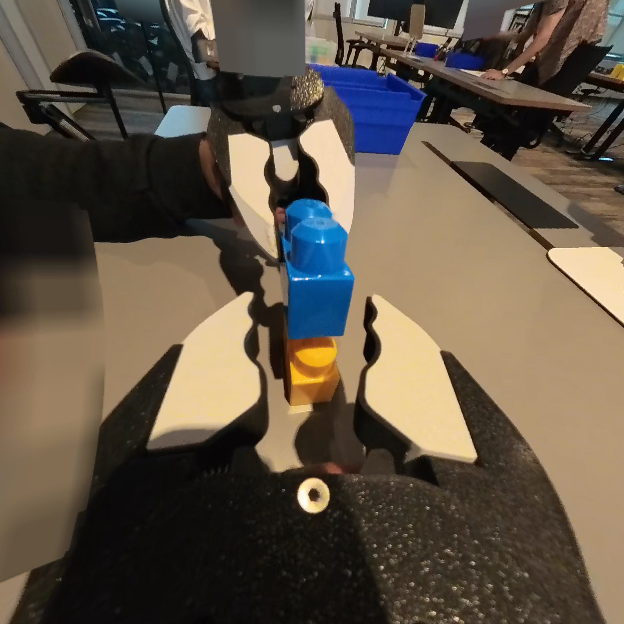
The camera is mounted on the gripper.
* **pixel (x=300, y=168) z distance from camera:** 18.9 centimetres
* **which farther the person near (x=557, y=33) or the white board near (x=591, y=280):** the person
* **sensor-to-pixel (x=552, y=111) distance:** 203.1 centimetres
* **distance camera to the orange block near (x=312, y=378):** 16.6 centimetres
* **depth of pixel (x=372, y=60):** 370.1 centimetres
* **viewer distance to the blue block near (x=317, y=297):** 12.5 centimetres
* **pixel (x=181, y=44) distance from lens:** 142.6 centimetres
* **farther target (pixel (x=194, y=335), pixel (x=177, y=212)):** pixel (x=177, y=212)
